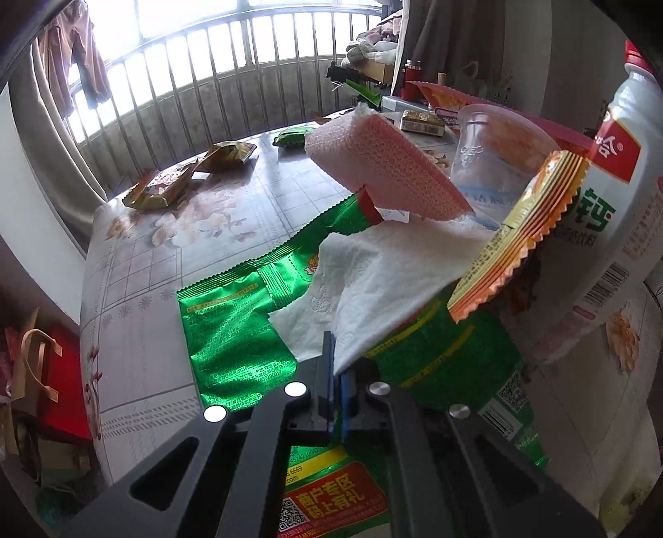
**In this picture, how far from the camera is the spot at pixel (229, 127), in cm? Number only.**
152.4

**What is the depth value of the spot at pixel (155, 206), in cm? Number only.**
26.2

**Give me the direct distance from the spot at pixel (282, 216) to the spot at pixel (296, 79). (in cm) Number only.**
188.2

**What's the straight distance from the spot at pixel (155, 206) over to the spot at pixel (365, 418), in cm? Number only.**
33.5

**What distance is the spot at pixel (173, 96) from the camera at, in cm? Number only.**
113.4

